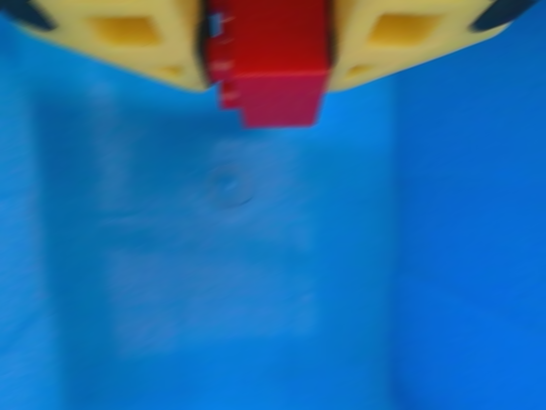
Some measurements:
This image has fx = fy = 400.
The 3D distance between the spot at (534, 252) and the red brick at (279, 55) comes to 3.2 inches.
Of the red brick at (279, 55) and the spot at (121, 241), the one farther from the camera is the spot at (121, 241).
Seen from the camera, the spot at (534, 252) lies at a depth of 4.0 inches.
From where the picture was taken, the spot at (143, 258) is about 5.4 inches away.
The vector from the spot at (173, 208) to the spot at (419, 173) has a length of 3.5 inches.
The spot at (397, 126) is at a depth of 6.0 inches.
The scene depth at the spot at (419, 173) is 5.7 inches.
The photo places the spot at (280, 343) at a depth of 6.0 inches.
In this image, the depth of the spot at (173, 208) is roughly 5.4 inches.
